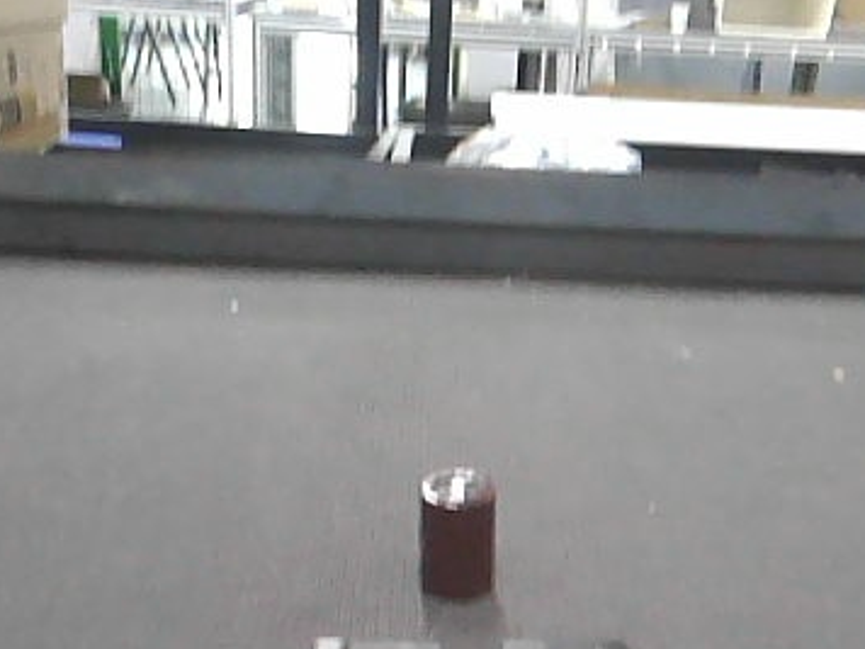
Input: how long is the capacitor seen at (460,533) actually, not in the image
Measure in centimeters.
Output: That's around 5 centimeters.
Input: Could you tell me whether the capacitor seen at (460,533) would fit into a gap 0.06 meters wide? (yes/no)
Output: Yes.
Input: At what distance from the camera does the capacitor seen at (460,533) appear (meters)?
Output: The depth is 0.45 meters.
